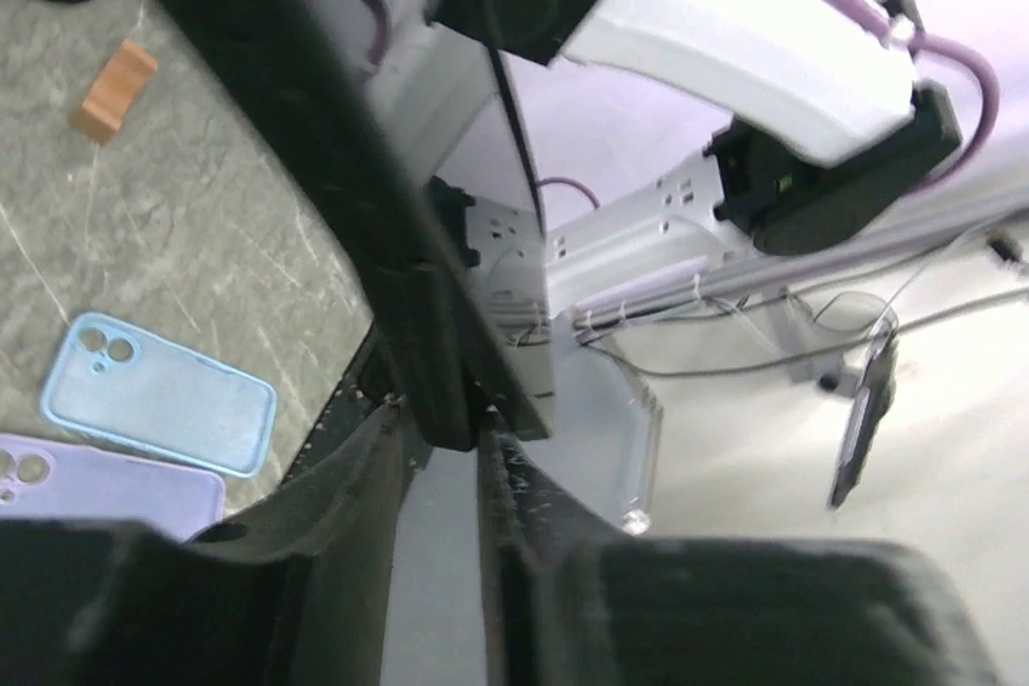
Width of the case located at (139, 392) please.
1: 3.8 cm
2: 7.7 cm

2

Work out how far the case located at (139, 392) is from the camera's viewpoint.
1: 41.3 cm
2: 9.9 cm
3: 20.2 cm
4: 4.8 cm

1

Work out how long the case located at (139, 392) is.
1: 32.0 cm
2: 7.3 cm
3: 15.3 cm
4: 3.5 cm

3

